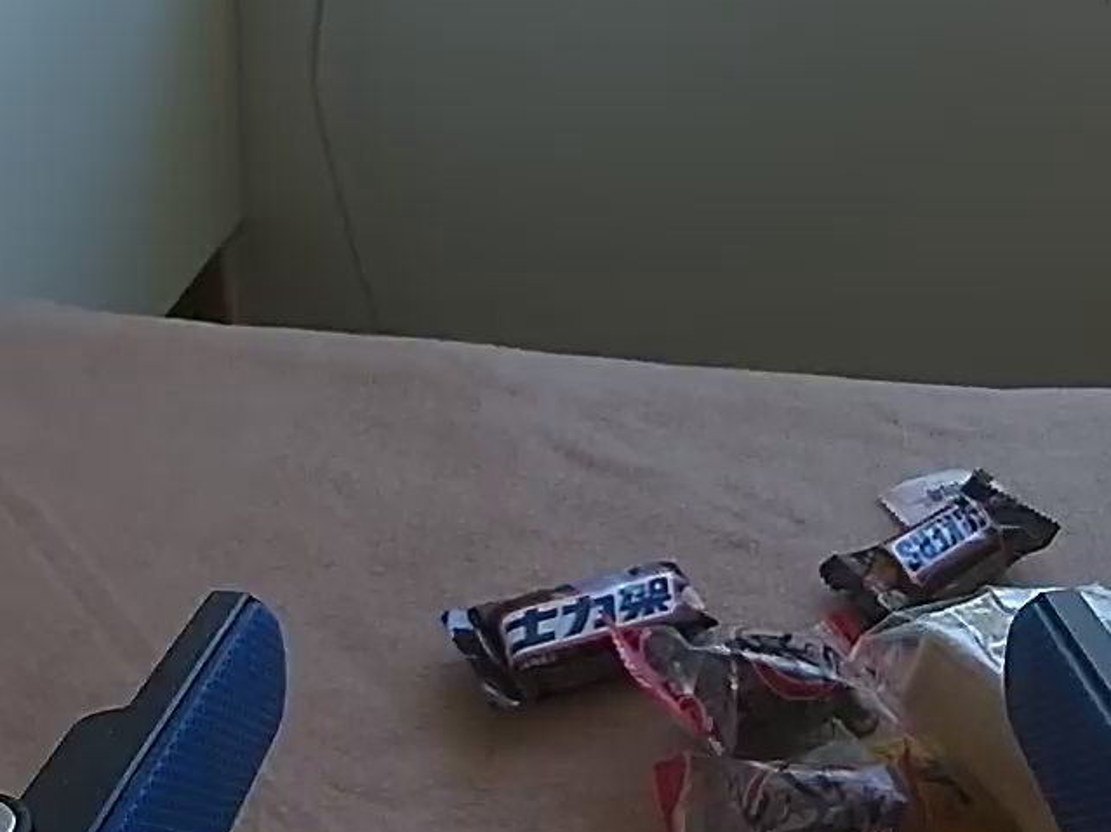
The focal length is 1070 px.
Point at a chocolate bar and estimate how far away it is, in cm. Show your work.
Location: (545, 638)
Endpoints: (468, 661), (700, 605)
Apparent span = sqrt((700 - 468)^2 + (661 - 605)^2) = 239 px
Actual span: about 6.8 cm
Distance = focal length * actual span / apparent span = 1070 * 6.8 / 239 = 30.4 cm
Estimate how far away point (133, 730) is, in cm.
8.3
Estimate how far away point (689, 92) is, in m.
0.782
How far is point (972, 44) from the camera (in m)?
0.766
